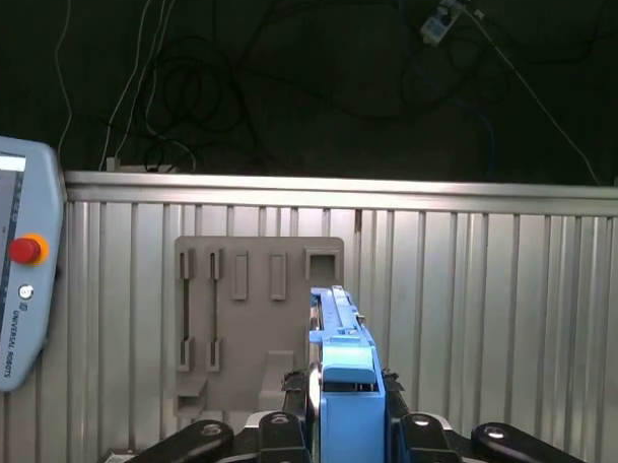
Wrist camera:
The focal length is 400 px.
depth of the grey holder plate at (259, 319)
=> 0.49 m
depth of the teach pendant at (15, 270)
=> 0.46 m
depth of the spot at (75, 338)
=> 0.50 m
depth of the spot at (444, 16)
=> 1.29 m
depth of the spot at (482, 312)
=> 0.50 m
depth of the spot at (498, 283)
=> 0.50 m
